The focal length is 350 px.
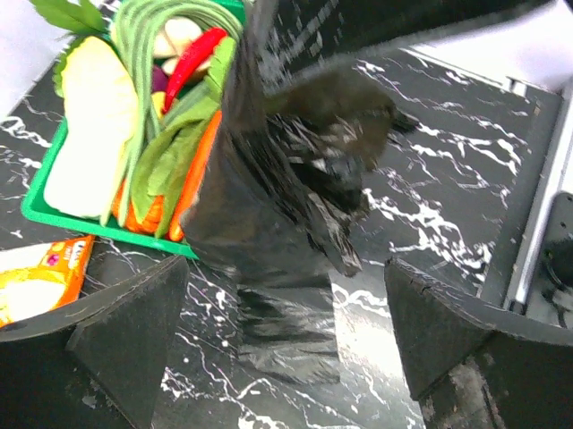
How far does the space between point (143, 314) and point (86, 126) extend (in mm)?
386

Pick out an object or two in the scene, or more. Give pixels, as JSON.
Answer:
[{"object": "black trash bag", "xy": [277, 223]}]

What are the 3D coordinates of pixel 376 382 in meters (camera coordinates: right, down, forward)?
(0.103, 0.192, 0.404)

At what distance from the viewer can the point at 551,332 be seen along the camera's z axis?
0.069 metres

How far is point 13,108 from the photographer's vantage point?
0.517m

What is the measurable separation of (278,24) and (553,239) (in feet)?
1.639

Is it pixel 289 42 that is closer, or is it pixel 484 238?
pixel 289 42

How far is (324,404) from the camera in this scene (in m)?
0.397

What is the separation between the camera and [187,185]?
1.319 feet

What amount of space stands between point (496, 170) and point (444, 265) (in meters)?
0.164

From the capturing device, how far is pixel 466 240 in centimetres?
45.6

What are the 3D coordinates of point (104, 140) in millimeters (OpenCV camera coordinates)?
(-220, -93, 416)

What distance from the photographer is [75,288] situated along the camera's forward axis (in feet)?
1.353

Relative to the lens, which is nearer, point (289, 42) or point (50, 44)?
point (289, 42)

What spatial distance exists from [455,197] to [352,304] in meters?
0.205

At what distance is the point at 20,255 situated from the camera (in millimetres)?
413

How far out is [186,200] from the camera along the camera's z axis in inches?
15.66
